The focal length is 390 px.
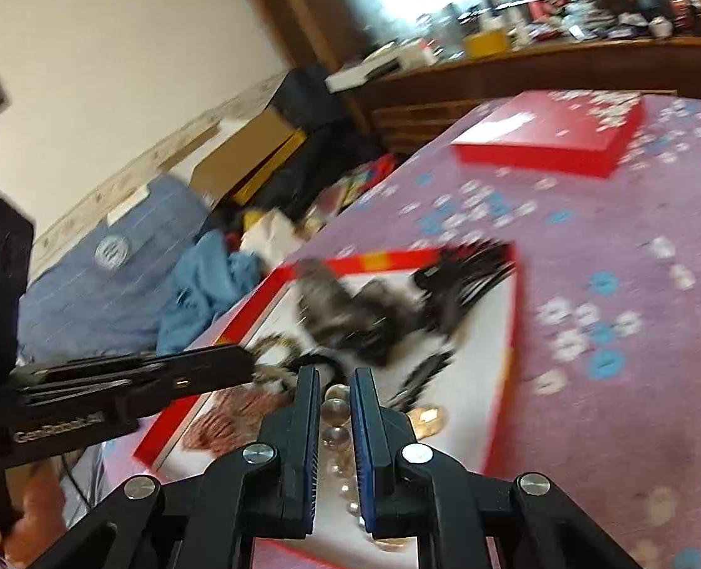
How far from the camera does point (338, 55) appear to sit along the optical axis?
1.232 meters

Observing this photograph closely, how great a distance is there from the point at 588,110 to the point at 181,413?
61.8cm

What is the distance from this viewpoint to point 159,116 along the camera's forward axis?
136.0 centimetres

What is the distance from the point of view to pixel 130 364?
0.556ft

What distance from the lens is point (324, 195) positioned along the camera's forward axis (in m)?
1.205

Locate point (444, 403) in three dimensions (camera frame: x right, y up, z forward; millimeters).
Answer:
(62, -78, 239)

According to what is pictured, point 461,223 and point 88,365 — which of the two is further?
point 461,223

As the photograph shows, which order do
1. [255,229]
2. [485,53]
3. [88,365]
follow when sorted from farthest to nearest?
[255,229] > [485,53] > [88,365]

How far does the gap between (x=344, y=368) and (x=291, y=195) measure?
0.921 meters

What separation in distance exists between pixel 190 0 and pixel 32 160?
3.176 feet

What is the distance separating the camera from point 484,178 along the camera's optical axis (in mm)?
465

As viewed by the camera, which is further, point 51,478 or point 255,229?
point 255,229

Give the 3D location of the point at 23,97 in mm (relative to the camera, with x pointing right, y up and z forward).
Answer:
(-1310, 762, 979)

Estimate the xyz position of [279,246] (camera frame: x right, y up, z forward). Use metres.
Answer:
(-0.190, 0.104, 1.022)

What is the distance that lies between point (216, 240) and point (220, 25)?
3.543ft

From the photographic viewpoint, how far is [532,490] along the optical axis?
6.6 centimetres

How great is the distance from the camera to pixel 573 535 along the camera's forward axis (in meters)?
0.053

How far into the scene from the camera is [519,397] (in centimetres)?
22.1

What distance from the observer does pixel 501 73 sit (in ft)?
2.484

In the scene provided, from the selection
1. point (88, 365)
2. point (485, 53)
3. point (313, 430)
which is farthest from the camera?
point (485, 53)

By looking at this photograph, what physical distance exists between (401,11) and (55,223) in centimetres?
154.5

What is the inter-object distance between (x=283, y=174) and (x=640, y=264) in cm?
105.4

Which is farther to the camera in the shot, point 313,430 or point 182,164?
point 182,164
